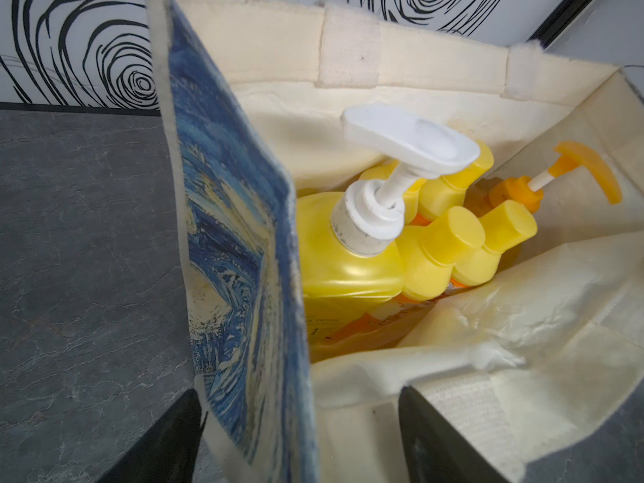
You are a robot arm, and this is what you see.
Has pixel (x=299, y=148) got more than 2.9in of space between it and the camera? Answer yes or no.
yes

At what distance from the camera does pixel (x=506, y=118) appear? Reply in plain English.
The camera sees pixel (x=506, y=118) at a depth of 9.7in.

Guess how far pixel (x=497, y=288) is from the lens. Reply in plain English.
From the viewpoint of this photo, pixel (x=497, y=288) is 8.4in away.

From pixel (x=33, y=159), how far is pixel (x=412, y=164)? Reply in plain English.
Pixel (x=33, y=159) and pixel (x=412, y=164) are 17.9in apart.

